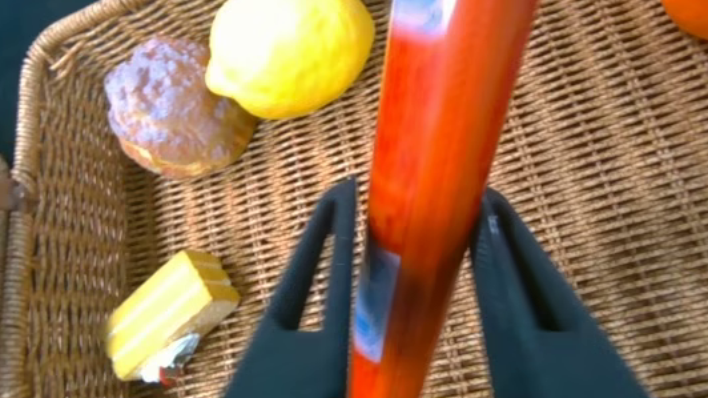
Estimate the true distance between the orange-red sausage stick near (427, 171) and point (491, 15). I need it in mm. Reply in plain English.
Straight line: 33 mm.

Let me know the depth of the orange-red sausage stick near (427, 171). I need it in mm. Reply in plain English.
The depth is 94 mm.

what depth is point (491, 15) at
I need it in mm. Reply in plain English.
79 mm from the camera.

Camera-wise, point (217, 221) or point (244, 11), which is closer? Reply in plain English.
Point (244, 11) is in front.

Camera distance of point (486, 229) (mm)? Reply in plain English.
Around 102 mm.

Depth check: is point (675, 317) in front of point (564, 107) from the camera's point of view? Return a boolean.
true

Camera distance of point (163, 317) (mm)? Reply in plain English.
The depth is 215 mm.

